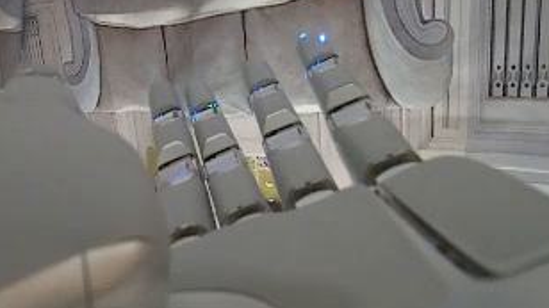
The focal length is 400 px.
How far is pixel (136, 73) from me, looking through this camera, in millimeters? No need to be exact.
Answer:
734 millimeters.
How far is pixel (325, 4) from me, looking through this camera, in millimeters? No need to be exact.
Answer:
551 millimeters.
How far is pixel (118, 59) from me, looking through this camera, in millimeters? No need to be exact.
Answer:
734 millimeters.
How far is pixel (65, 59) from me, looking through this camera, in millimeters? No need to be exact.
Answer:
746 millimeters.
